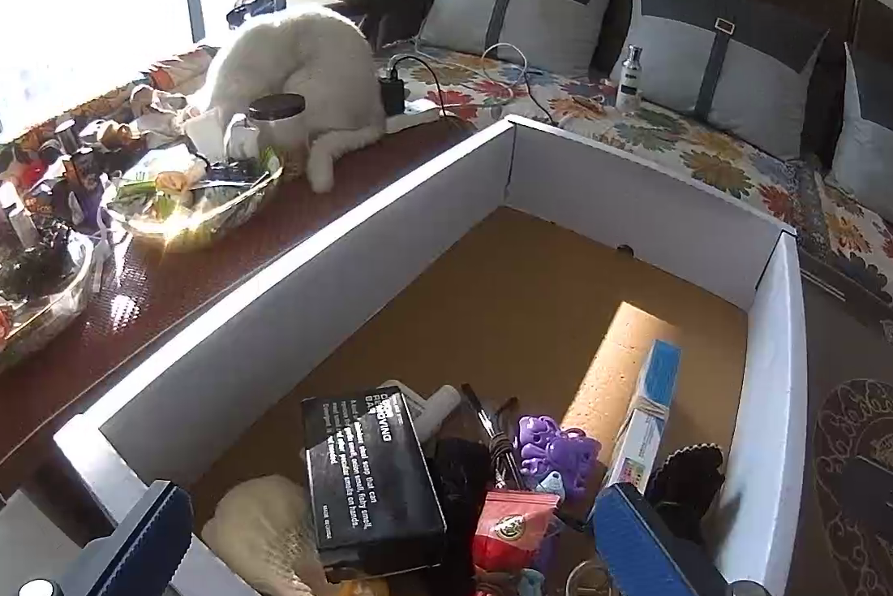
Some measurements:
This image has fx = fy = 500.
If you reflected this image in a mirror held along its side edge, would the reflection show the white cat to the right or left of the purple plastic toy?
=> right
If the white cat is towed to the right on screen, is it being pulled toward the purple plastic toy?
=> yes
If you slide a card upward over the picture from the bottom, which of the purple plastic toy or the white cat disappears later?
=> the white cat
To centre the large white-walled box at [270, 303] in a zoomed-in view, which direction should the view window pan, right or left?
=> left
